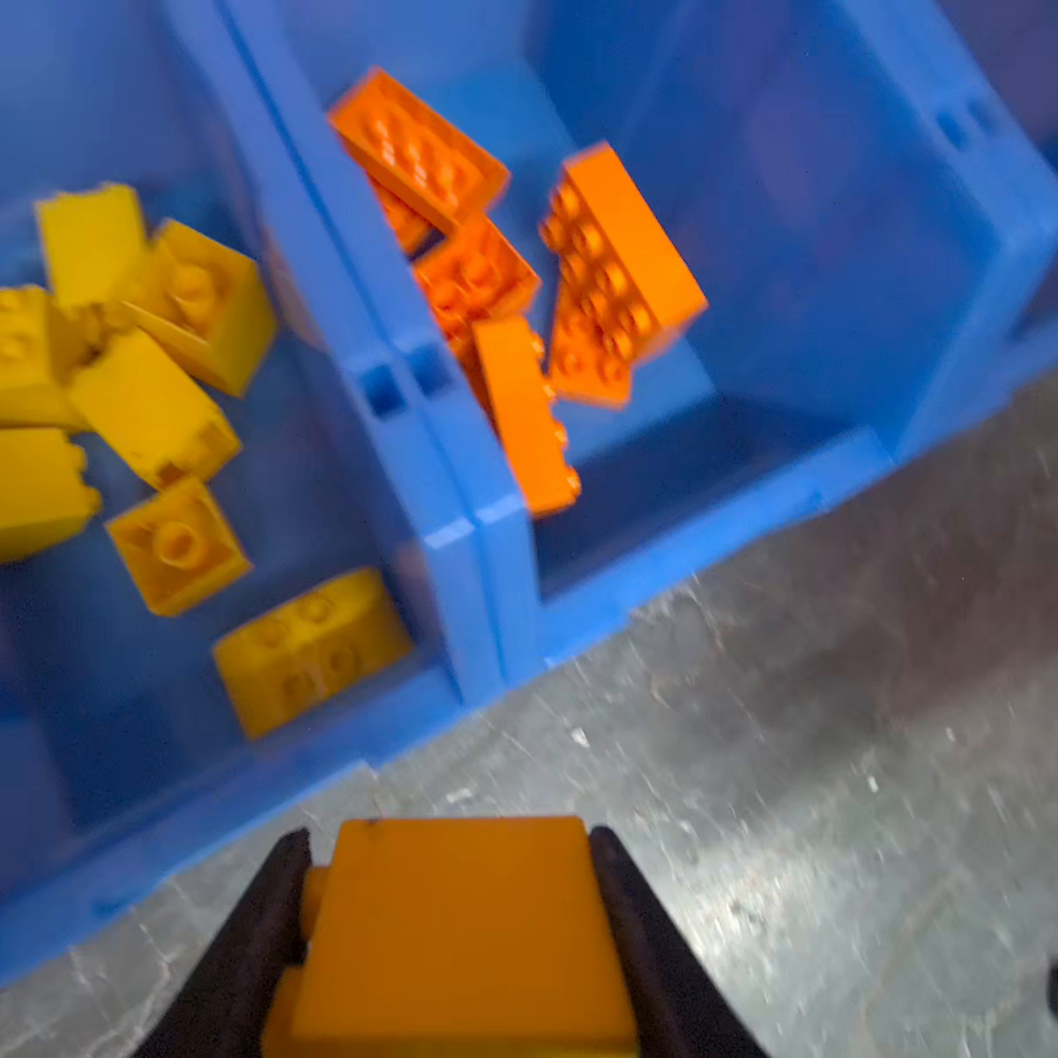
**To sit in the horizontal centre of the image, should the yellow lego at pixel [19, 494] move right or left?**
right

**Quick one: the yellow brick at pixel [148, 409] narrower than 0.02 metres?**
no

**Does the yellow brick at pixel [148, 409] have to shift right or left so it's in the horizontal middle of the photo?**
right

